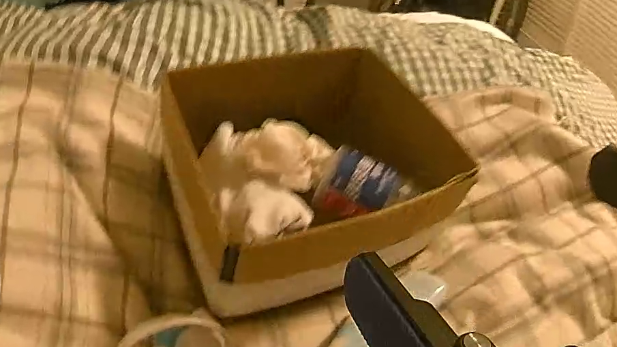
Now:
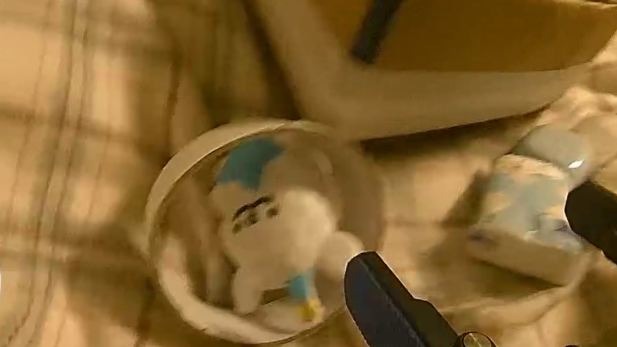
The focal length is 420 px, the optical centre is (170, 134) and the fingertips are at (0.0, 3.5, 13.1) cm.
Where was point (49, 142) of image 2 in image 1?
[53, 328]
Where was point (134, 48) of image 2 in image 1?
[100, 266]
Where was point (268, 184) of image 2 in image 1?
out of view
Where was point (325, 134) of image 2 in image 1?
[207, 325]
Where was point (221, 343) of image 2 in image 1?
out of view
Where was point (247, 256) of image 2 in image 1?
out of view
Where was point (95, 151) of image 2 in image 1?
[80, 331]
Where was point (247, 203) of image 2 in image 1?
out of view
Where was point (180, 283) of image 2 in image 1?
out of view
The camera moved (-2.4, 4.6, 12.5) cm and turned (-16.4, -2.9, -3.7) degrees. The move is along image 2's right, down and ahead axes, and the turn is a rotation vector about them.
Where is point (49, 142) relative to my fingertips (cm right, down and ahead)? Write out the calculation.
In image 1: (53, 328)
Lens distortion: too large to triangulate
Estimated depth ≈ 16.4 cm
Right of the camera ≈ -4.9 cm
Down from the camera ≈ 0.3 cm
Offset = (right, down, depth) - fingertips = (-4.9, 0.3, 16.4) - (0.0, 3.5, 13.1) = (-4.9, -3.2, 3.3) cm
If I closed now, would that point be between the fingertips? no
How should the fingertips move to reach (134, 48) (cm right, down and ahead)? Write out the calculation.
In image 1: (100, 266)
Lens distortion: too large to triangulate
Estimated depth ≈ 19.1 cm
Right of the camera = (x - centre x) × depth / focal length = (134 - 170) × 19.1 / 420 = -1.6 cm
Down from the camera = (y - centre y) × depth / focal length = (48 - 134) × 19.1 / 420 = -3.9 cm
Offset = (right, down, depth) - fingertips = (-1.6, -3.9, 19.1) - (0.0, 3.5, 13.1) = (-1.6, -7.4, 6.0) cm
If I closed now, would that point be between the fingertips? no
